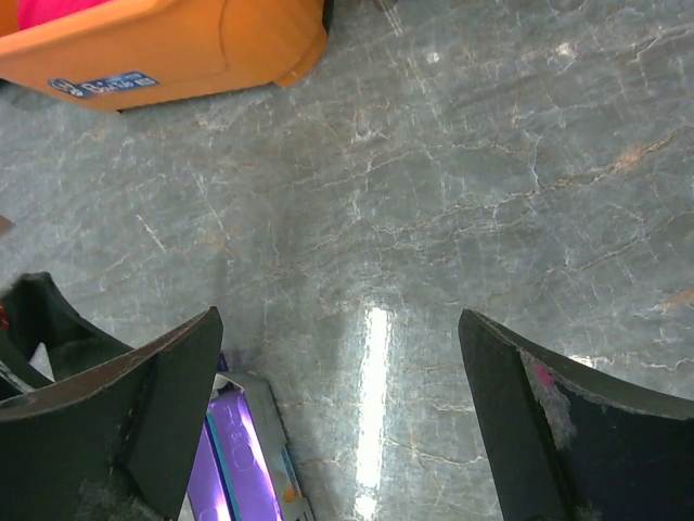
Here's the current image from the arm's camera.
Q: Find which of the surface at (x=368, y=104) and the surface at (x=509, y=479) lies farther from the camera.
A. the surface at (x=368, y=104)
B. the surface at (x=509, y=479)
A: A
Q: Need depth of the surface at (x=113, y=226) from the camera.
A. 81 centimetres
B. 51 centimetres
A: B
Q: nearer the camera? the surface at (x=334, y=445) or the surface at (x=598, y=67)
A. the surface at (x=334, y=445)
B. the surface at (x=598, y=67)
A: B
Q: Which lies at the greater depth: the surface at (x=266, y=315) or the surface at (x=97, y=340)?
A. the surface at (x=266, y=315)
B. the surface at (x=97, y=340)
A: A
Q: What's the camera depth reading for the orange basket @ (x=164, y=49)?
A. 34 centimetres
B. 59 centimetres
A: A
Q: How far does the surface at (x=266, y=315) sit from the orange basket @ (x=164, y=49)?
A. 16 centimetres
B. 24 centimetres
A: B
